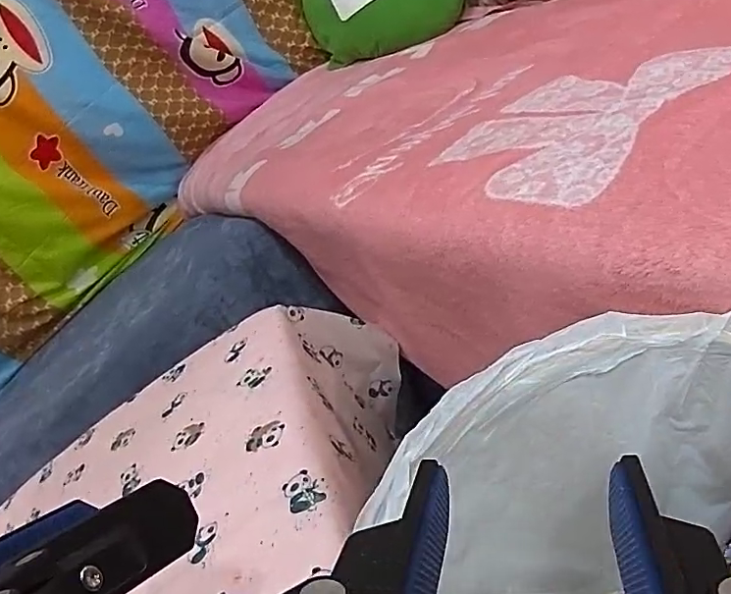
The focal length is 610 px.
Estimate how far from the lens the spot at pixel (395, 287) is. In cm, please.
58.7
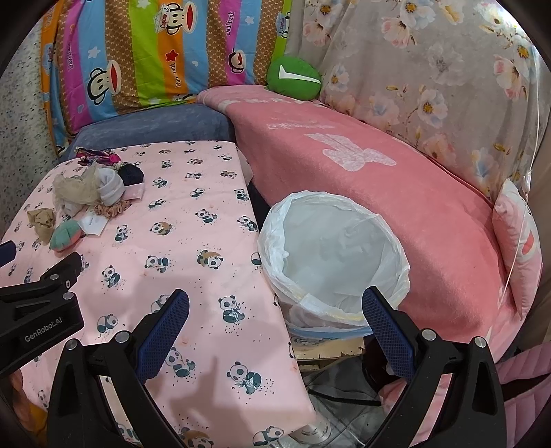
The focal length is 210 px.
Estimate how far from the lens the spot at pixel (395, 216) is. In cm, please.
37.4
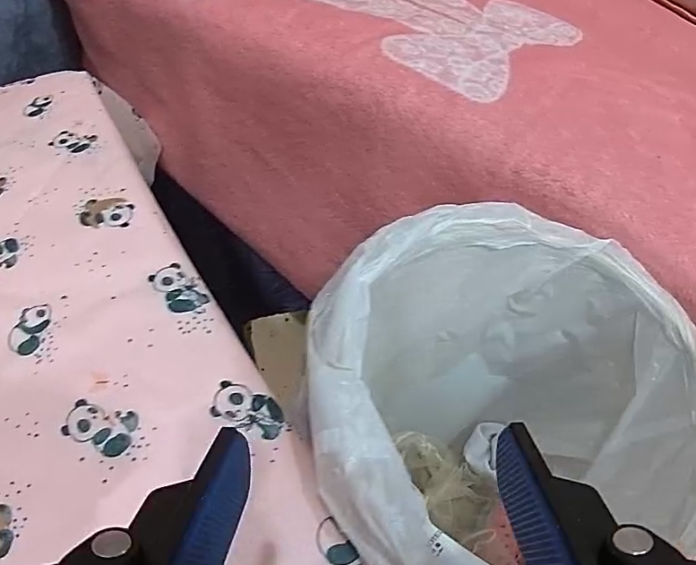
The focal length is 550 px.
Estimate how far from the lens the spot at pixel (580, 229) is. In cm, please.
34.8
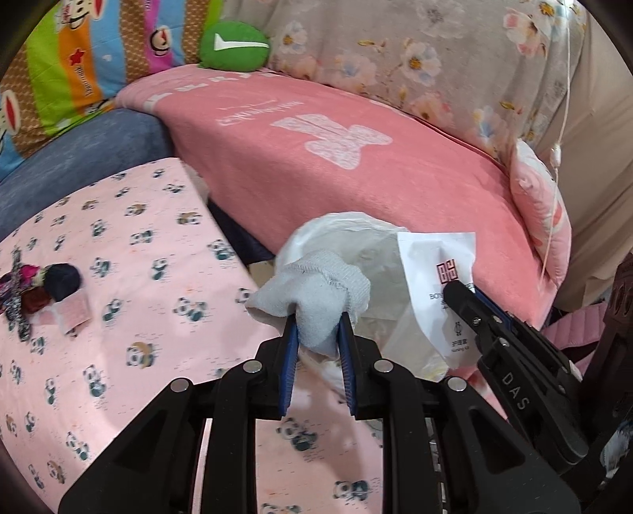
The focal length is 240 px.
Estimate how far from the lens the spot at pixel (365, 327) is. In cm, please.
47.8
